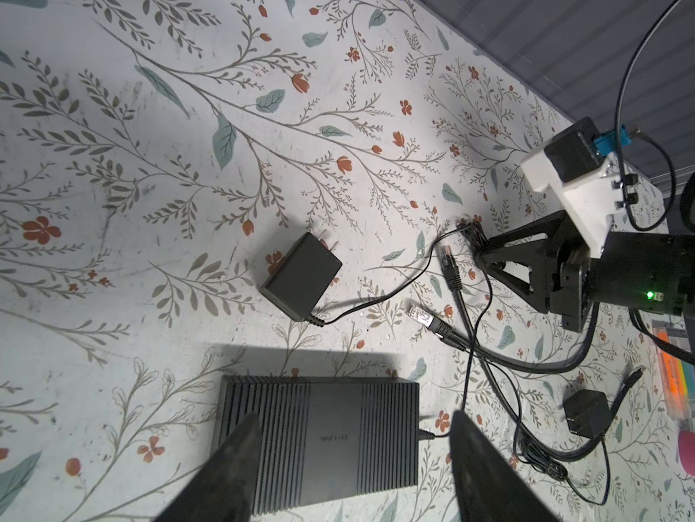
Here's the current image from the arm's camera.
| real distance the spot at x=560, y=290 to the switch at x=316, y=433 | 21.2 cm. |
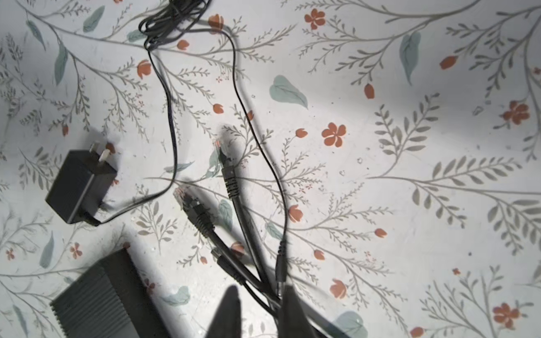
| real distance the spot at x=385, y=274 to the spot at x=456, y=93 | 12.0 cm. |
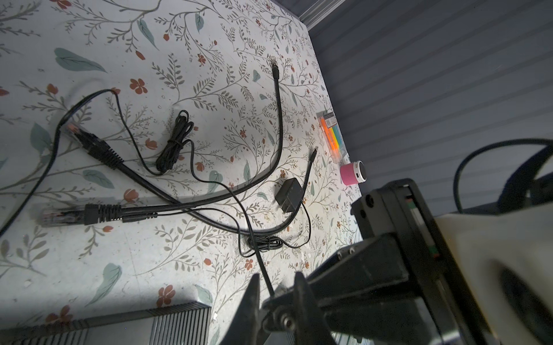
| real distance the spot at x=257, y=293 to the spot at x=398, y=84 | 71.2 cm. |
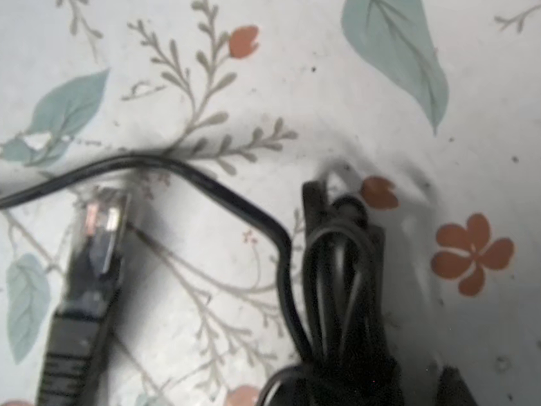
| real distance the spot at x=477, y=338 to the spot at x=461, y=199 | 2.9 cm. |
